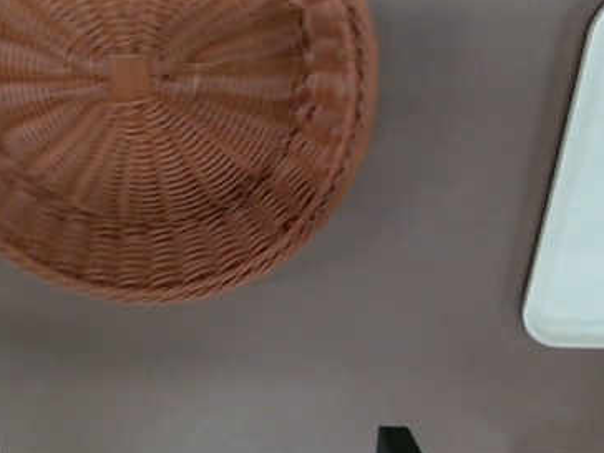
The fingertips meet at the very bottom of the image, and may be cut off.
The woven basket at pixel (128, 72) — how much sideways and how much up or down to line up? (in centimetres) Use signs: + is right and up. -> (-5.8, 11.0)
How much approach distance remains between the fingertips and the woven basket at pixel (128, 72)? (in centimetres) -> 27.1
